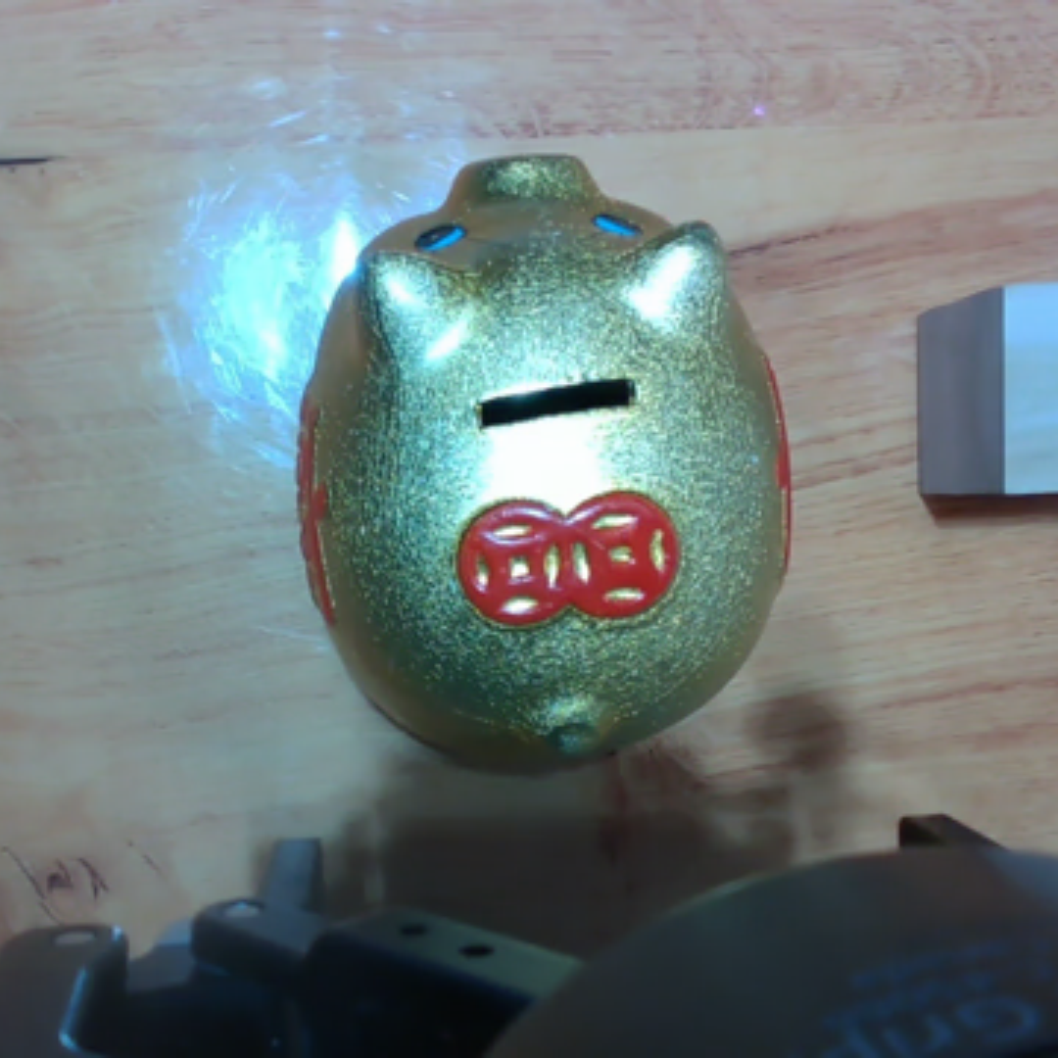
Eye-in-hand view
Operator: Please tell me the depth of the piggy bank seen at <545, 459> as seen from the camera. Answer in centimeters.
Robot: 31
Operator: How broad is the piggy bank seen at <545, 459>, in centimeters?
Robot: 12
